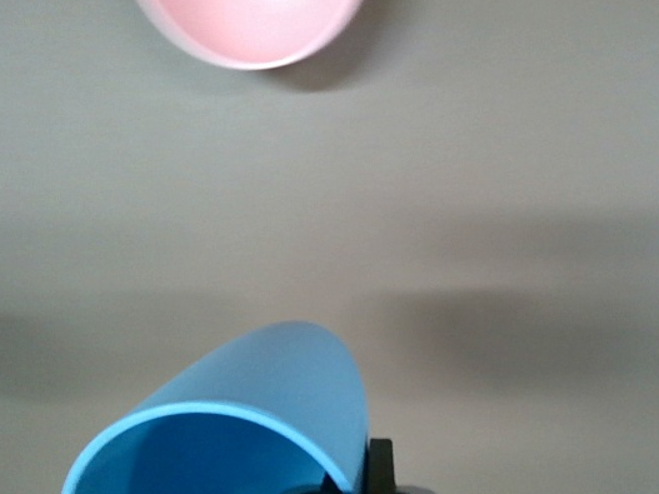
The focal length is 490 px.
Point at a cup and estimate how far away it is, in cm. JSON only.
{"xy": [235, 470], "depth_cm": 18.5}
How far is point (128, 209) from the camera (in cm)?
35.0
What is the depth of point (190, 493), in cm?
16.7
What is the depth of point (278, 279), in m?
0.361
